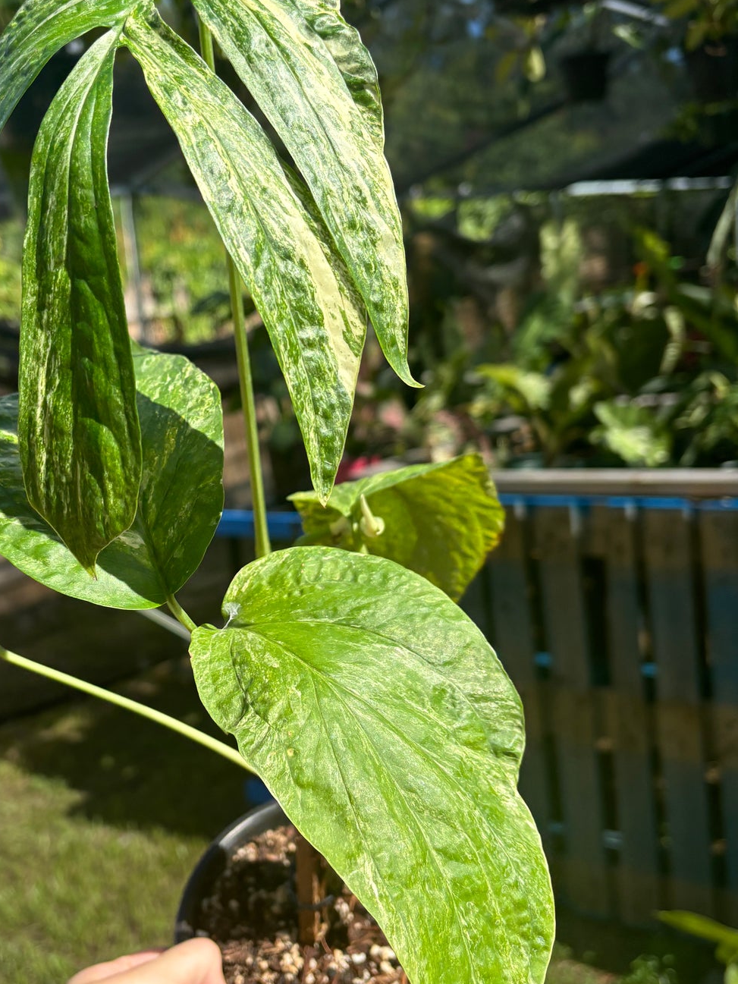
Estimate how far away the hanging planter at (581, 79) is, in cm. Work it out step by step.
Edge pixels: (584, 49), (584, 102)
Real span ≈ 15.2 cm
Span in the image = 102 - 49 = 53 px
Focal length ≈ 1020 px
Distance = focal length · real span / span in the image = 1020 · 15.2 / 53 = 292.5 cm
